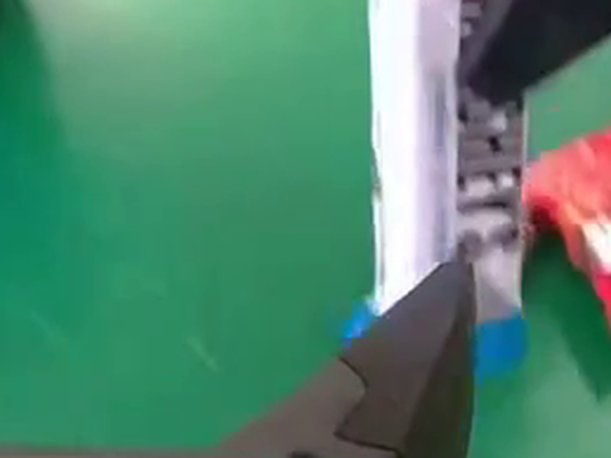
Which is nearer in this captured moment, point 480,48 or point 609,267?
point 480,48

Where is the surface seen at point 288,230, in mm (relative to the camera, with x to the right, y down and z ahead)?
(-4, 0, 236)

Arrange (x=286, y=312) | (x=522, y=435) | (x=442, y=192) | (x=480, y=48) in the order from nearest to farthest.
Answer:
1. (x=480, y=48)
2. (x=442, y=192)
3. (x=522, y=435)
4. (x=286, y=312)

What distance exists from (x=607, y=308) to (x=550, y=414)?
0.107 feet

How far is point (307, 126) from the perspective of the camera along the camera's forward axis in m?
0.259

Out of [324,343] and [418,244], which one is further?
[324,343]

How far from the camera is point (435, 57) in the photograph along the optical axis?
0.136 m

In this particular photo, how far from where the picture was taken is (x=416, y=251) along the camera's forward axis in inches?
6.21

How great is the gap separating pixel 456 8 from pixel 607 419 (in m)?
0.126

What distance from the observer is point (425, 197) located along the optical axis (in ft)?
0.496

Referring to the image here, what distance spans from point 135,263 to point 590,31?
14.8cm

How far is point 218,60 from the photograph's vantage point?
27.7 cm

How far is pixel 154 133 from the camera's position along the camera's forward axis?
0.258 metres

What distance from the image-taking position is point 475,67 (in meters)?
0.131

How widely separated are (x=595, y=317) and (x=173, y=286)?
12.0cm

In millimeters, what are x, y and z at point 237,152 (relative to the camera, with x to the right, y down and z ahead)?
(-21, -25, 253)

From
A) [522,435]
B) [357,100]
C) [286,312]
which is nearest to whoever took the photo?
[522,435]

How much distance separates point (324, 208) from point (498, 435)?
0.086m

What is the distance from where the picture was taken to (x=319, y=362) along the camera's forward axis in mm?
213

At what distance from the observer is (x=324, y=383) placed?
0.235ft

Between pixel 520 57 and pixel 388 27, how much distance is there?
0.024 m

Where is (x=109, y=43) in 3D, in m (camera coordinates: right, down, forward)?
(-0.066, -0.064, 0.281)

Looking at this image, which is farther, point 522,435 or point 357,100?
point 357,100
